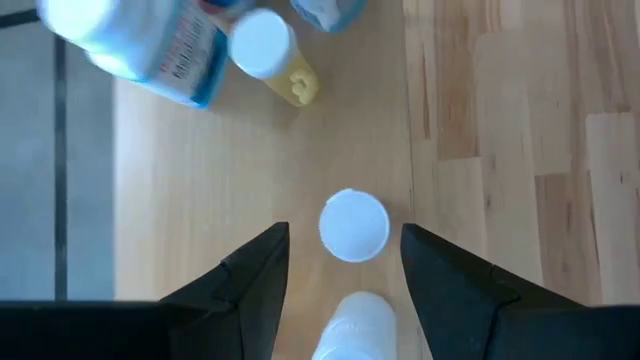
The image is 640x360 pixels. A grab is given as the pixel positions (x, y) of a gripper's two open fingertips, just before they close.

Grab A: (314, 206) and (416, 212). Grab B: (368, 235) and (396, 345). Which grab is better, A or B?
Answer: A

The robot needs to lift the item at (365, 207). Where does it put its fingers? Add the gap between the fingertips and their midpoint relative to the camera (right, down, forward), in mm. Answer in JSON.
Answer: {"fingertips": [[336, 174], [391, 268]], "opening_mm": 51, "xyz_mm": [20, 18, 156]}

